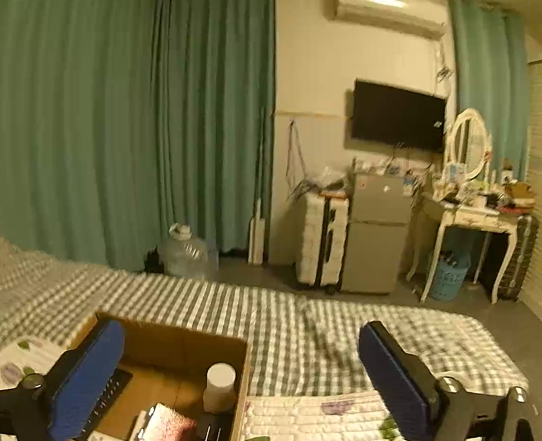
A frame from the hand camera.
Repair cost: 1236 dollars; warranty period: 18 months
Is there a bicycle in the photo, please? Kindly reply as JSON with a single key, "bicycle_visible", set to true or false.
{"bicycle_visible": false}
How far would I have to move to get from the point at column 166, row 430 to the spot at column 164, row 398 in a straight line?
6.7 centimetres
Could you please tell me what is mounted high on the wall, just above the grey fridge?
It is a black flat-screen television.
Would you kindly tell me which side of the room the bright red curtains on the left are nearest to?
The curtains on the left are actually green, not bright red, and they hang along the left side of the room.
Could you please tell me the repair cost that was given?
1236 dollars
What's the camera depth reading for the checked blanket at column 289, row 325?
49.9 centimetres
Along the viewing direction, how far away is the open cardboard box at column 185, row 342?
34.8 centimetres
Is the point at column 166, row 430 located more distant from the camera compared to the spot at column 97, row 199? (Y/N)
N
